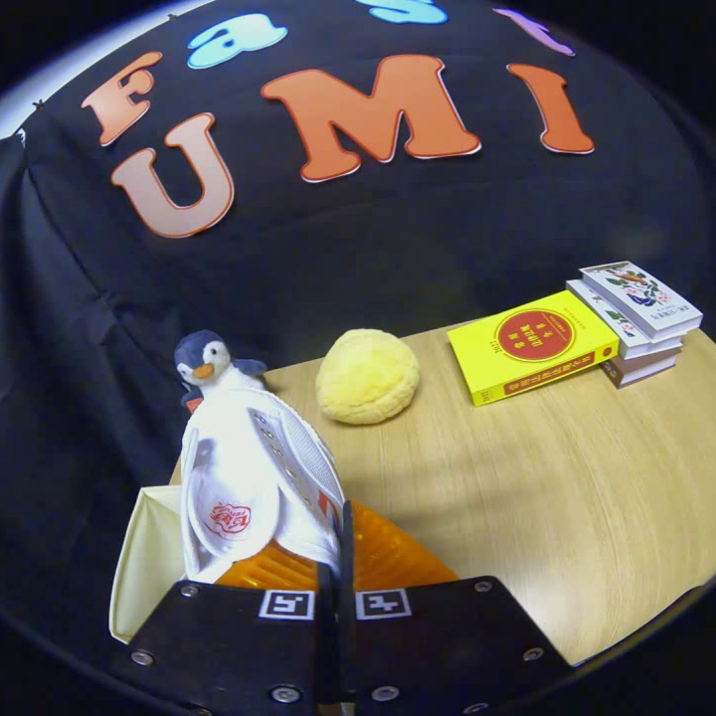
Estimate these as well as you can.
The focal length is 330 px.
Q: From the camera's view, does putting your hand on the right side of the yellow round plush and pushing move the yellow round plush toward the penguin toy?
A. no
B. yes
A: B
Q: Which side of the penguin toy is the midpoint between the penguin toy and the yellow book, left or right?
A. right
B. left
A: A
Q: After mirroring the image top-to-bottom, which would appear higher, the penguin toy or the white shoe?
A. the white shoe
B. the penguin toy
A: A
Q: Tapping the yellow book on its left edge sends it which way, toward the centre or away from the centre of the image?
A. away from the centre
B. toward the centre
A: A
Q: Compared with the yellow book, does the white shoe have more room between it and the photo's top edge?
A. yes
B. no
A: A
Q: If depth is the z coordinate along the optical axis, pointing away from the lens, is the depth of the white shoe higher than that of the penguin toy?
A. no
B. yes
A: A
